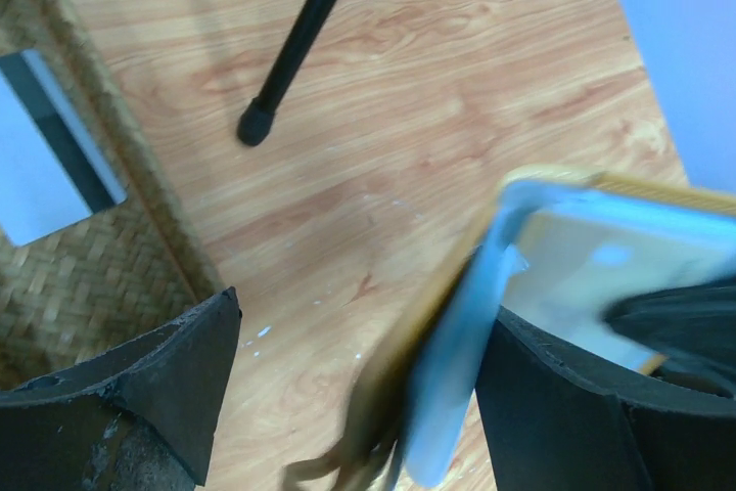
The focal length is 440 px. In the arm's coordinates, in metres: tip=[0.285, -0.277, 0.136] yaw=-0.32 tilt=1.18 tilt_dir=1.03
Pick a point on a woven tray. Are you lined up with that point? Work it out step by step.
Woven tray: at (28, 307)
Spot straight below the gripper: (352, 301)
Offset right in the picture ≈ -0.107 m
Offset up in the picture ≈ 0.001 m
Picture right, in the arm's axes = (cos(yaw), sin(yaw)) = (cos(-0.32), sin(-0.32)) = (0.949, -0.315)
Picture up, in the arm's axes = (-sin(yaw), cos(yaw)) = (0.315, 0.949)
Move = offset right × picture right + offset up × picture up = -0.107 × (0.949, -0.315) + 0.001 × (0.315, 0.949) = (-0.101, 0.035) m
New position = tip + move = (0.285, -0.277) + (-0.101, 0.035) = (0.184, -0.242) m
Distance to move = √((-0.101)² + 0.035²) = 0.107 m
Lined up (within 0.02 m)? 0.107 ≥ 0.02, so no
